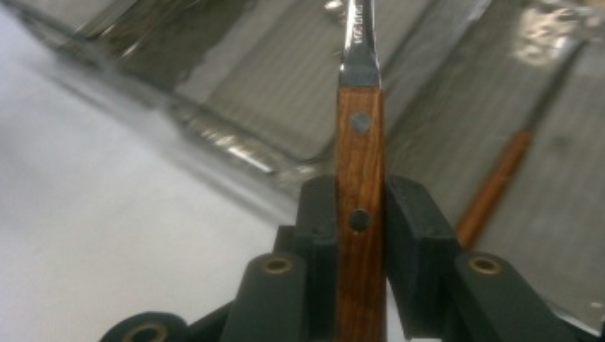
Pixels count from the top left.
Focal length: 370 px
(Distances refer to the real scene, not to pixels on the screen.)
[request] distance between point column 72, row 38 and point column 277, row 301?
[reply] 286 millimetres.
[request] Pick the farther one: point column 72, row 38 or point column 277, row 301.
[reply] Point column 72, row 38.
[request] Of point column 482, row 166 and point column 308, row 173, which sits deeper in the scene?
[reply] Point column 482, row 166.
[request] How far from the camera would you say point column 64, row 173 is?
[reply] 308 millimetres.
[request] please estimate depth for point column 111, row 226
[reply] 276 millimetres.
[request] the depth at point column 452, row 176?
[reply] 243 millimetres.
